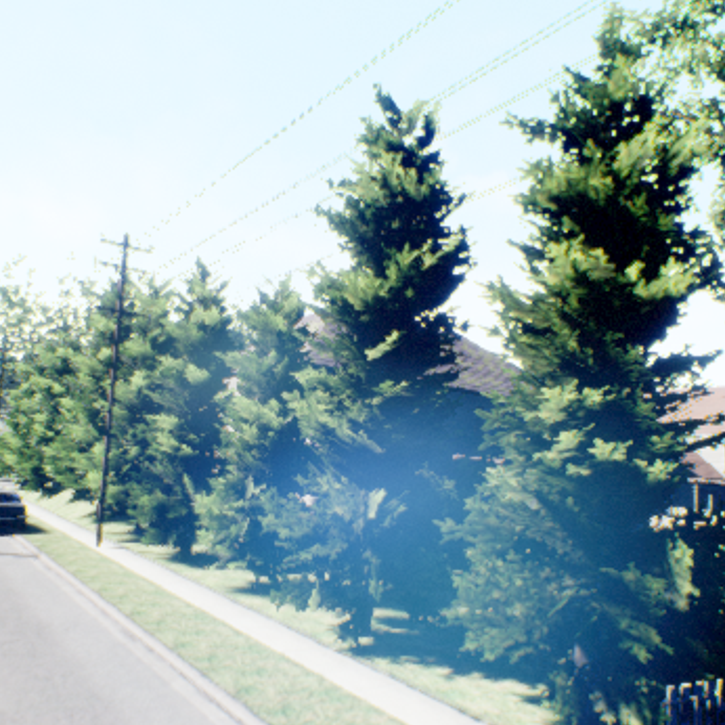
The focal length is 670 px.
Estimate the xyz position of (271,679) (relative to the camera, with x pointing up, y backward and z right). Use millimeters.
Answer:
(-5276, -10609, -1528)

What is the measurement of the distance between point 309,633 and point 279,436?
6488 mm

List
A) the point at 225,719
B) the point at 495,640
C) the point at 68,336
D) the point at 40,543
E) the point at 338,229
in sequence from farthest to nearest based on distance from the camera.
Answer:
the point at 68,336
the point at 40,543
the point at 338,229
the point at 495,640
the point at 225,719

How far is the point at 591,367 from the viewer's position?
10.4 m

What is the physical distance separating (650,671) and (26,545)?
69.0ft

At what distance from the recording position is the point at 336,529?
43.8 ft

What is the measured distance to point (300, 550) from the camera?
1409 centimetres

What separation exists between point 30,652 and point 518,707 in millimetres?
8465

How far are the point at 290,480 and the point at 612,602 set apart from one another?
11.1 meters

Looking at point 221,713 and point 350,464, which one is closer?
point 221,713

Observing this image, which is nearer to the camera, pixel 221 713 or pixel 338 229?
pixel 221 713

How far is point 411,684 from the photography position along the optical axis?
11.1 meters

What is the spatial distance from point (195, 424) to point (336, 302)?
1070 centimetres

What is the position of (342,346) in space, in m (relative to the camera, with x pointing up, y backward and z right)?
(0.29, -14.59, -0.49)

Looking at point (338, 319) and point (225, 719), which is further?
point (338, 319)

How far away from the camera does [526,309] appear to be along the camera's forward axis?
10.9 meters

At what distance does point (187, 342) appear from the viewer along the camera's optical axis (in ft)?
77.0

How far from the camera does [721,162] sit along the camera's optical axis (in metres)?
27.5

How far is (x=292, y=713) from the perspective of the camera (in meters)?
9.24

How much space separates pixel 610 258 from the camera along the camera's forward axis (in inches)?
436

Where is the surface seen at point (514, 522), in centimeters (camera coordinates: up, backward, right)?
(-271, -1131, 249)

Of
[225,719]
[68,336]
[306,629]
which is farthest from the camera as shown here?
[68,336]

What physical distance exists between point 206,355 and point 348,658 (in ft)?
45.6
